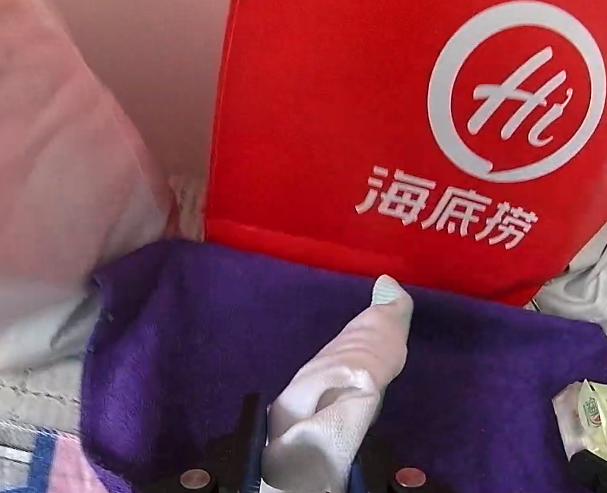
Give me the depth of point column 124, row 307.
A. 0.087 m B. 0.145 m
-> B
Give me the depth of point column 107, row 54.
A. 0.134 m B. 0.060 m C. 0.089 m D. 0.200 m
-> D
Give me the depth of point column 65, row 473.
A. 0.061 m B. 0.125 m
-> B
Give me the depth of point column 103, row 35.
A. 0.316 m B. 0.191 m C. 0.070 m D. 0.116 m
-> B
